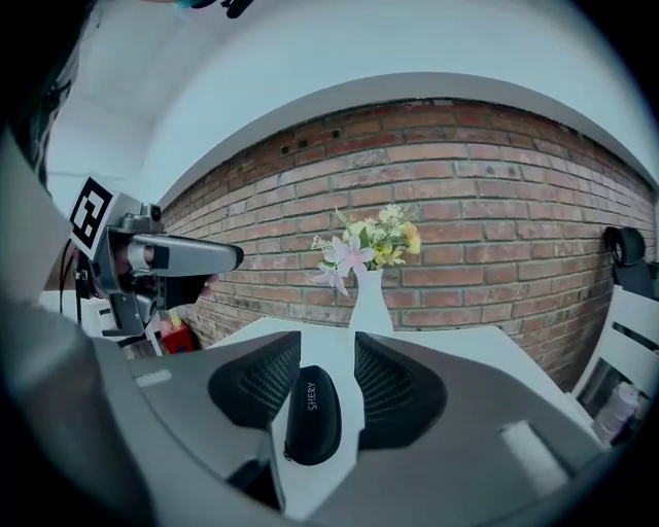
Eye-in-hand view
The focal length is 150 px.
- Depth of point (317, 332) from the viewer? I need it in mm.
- It's 450 millimetres away.
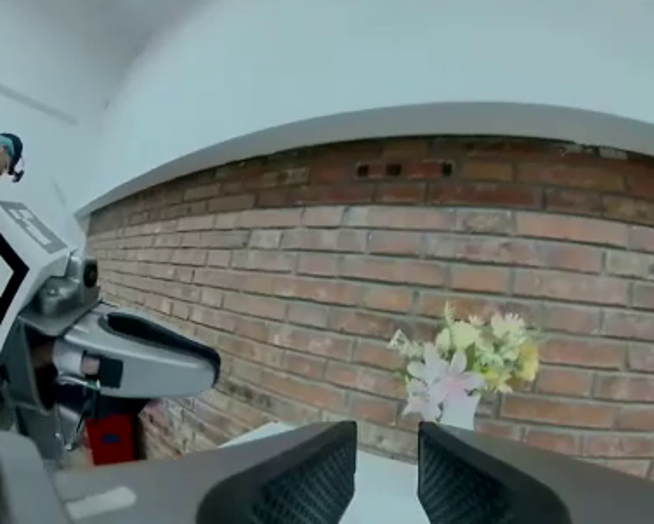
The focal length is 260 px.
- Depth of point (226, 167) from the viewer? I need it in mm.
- It's 897 millimetres away.
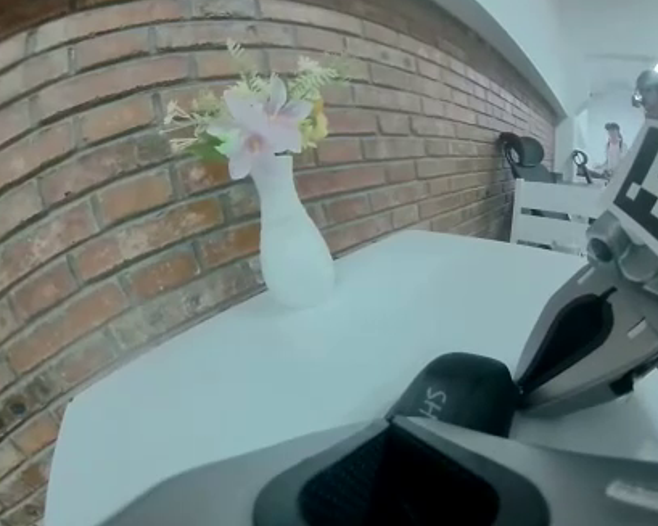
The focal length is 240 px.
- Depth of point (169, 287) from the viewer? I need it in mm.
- It's 363 millimetres away.
